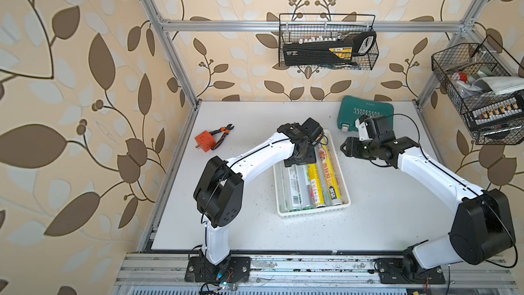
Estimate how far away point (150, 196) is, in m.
0.906
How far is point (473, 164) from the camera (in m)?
0.918
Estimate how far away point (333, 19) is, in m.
0.924
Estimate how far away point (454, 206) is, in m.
0.472
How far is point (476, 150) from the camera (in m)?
0.893
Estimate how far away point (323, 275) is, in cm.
74.3
